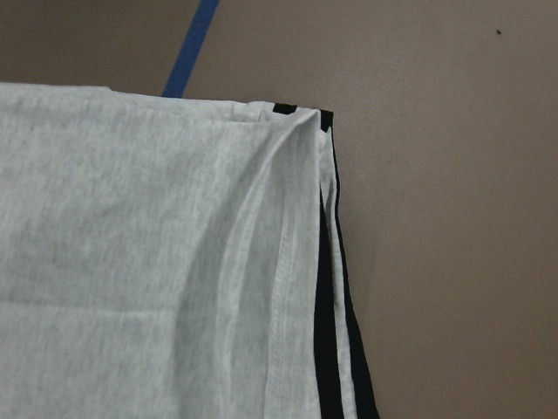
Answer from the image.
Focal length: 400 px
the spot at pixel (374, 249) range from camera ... 9 in
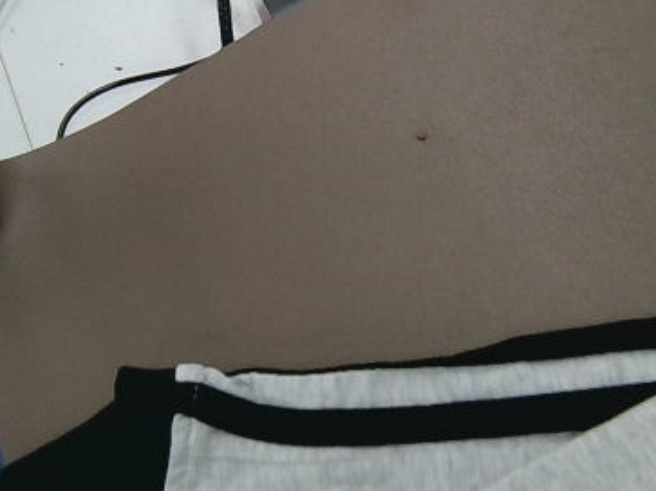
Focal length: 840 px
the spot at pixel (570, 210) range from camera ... 11 in
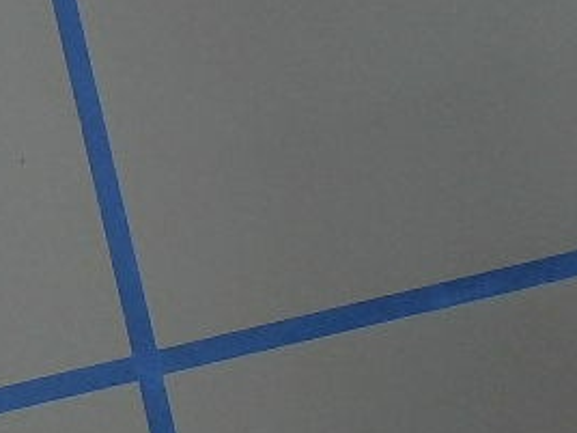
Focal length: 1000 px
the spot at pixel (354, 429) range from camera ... 16 in
